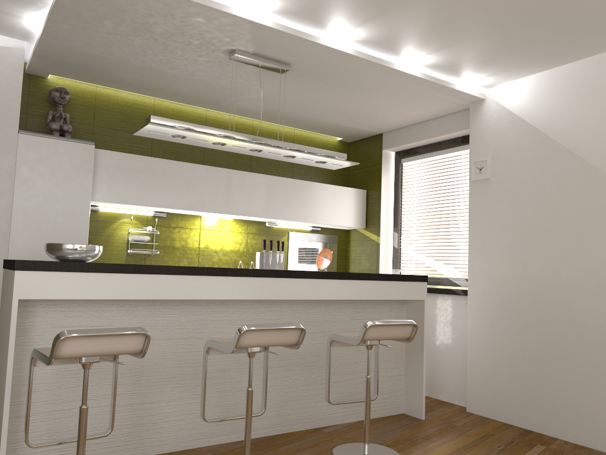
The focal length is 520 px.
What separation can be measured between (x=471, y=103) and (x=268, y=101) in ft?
5.96

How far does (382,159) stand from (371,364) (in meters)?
2.45

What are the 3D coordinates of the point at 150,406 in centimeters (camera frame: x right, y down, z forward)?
(-92, 107, 315)

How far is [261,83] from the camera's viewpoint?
14.3 ft

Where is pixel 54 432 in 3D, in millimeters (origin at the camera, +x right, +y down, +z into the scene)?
(-1353, 1112, 2853)

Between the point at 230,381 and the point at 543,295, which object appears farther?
the point at 543,295

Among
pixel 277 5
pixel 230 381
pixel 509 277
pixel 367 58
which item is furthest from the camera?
pixel 509 277

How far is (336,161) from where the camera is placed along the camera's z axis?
4.06 m

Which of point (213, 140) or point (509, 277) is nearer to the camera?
point (213, 140)

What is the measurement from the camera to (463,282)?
4.90m

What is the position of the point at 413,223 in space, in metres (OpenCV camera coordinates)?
(1.17, -0.05, 5.54)

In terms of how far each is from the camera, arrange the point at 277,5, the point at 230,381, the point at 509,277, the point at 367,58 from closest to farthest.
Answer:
1. the point at 277,5
2. the point at 230,381
3. the point at 367,58
4. the point at 509,277

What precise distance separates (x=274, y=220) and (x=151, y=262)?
4.13 feet

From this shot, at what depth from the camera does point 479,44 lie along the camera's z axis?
366 centimetres

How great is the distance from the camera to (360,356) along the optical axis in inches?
161

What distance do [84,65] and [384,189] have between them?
3.19 m

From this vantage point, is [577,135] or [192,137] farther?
[577,135]

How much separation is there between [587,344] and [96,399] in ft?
10.6

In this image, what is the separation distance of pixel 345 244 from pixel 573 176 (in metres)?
2.77

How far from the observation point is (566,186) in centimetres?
387

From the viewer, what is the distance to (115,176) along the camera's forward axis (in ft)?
14.3

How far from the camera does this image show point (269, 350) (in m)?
3.63

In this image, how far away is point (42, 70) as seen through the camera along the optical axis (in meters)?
4.25
